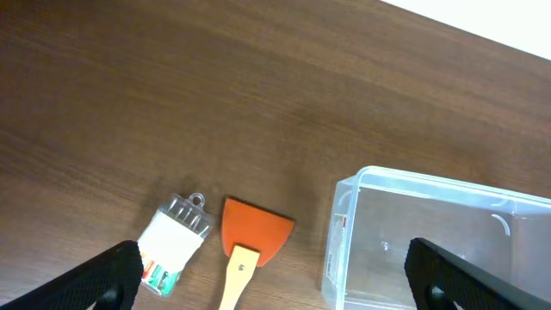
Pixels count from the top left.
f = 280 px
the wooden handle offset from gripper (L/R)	43 mm to the left
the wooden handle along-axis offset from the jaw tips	186 mm
